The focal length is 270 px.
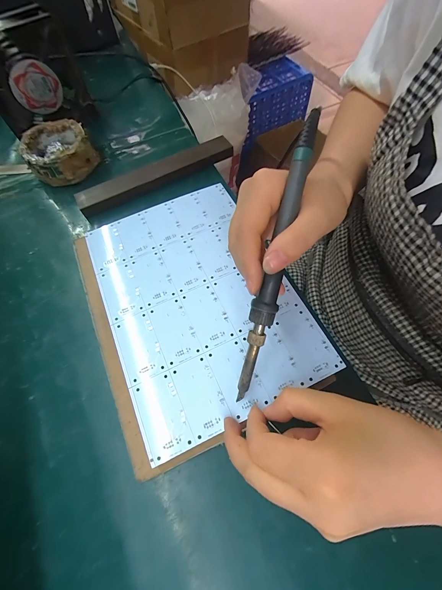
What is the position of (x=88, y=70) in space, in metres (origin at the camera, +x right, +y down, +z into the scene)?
(-0.235, -0.397, 0.476)

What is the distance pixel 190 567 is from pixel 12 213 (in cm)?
40.6

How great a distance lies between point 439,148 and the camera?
16.2 cm

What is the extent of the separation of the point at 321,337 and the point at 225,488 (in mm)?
140

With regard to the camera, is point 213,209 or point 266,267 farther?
point 213,209

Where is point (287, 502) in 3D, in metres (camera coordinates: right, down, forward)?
(0.034, 0.107, 0.138)

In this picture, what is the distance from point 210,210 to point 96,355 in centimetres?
19.1

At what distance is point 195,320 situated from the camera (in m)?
0.241

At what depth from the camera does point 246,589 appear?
0.581 ft

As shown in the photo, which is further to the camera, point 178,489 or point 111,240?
point 111,240

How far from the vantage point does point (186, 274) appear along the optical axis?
263 millimetres

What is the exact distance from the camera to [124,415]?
21.9 centimetres

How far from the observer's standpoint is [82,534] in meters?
0.194

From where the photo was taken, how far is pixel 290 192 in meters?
0.177

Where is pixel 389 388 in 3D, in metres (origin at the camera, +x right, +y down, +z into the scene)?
(0.202, 0.112, 0.321)

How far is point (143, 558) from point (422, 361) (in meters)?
0.289

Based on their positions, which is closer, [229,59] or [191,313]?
[191,313]

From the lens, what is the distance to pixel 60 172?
33.8 cm

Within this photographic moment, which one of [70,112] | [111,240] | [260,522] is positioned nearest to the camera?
[260,522]

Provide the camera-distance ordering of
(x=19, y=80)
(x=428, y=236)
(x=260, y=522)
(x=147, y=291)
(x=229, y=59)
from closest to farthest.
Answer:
(x=428, y=236)
(x=260, y=522)
(x=147, y=291)
(x=19, y=80)
(x=229, y=59)

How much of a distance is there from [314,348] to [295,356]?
1.8 cm

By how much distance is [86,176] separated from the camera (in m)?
0.358

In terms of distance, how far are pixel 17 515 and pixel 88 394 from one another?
3.60 inches
